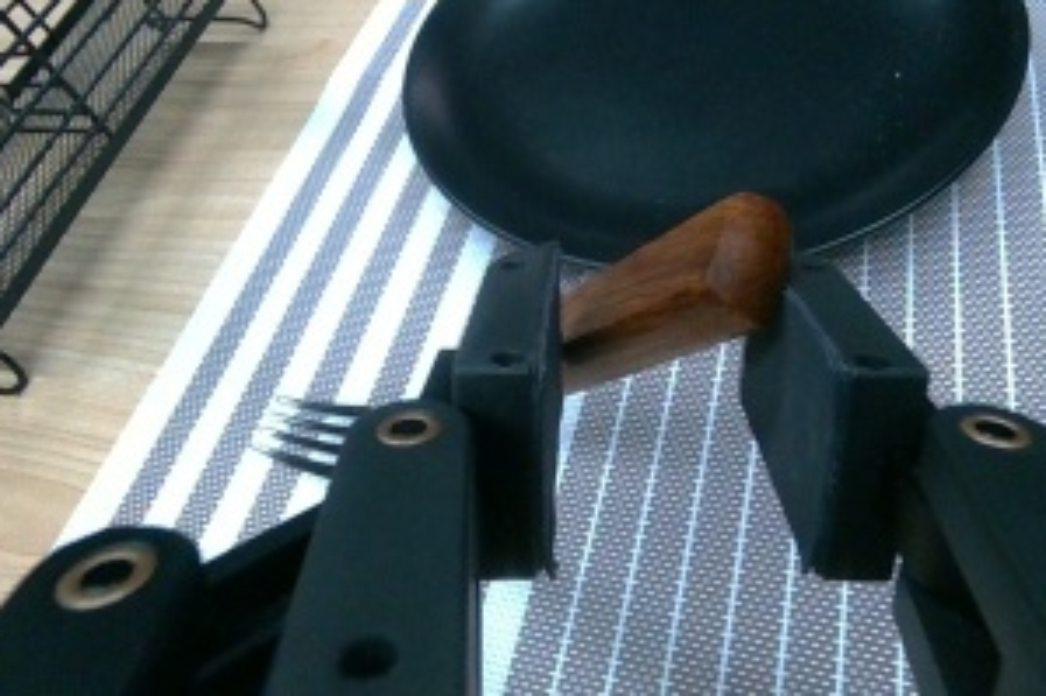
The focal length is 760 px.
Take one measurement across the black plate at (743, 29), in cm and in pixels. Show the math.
Real size ≈ 20.9 cm
Opposite edges: (406, 78), (1028, 45)
Size in pixels = √((1028 − 406)² + (78 − 45)²) = 623 px
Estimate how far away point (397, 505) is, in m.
0.06
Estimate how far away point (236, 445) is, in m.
0.24
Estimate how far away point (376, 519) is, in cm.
5.9
